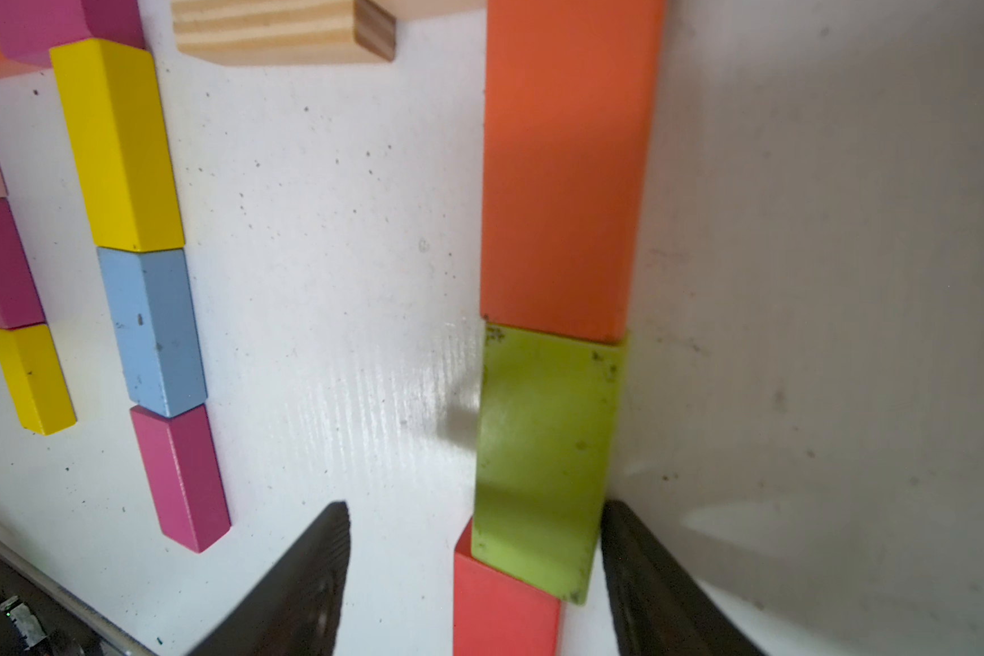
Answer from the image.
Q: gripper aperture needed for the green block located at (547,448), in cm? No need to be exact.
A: 3 cm
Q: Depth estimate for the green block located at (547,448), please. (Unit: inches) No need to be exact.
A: 3 in
